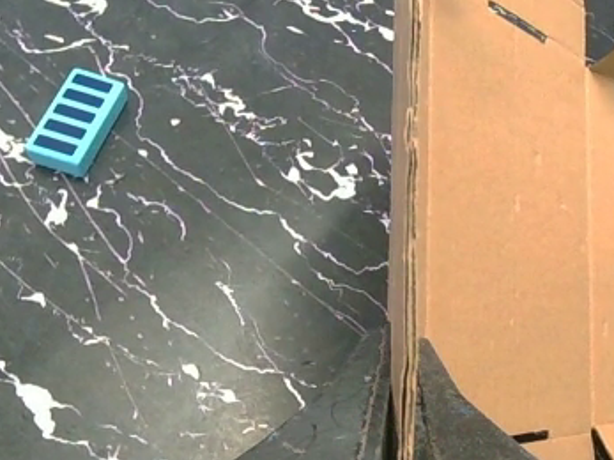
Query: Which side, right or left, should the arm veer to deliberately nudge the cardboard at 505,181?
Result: right
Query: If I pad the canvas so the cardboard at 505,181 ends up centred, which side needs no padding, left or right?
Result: left
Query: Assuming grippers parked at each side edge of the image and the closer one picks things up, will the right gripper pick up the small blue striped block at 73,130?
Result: no
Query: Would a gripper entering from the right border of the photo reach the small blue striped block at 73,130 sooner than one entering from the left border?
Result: no
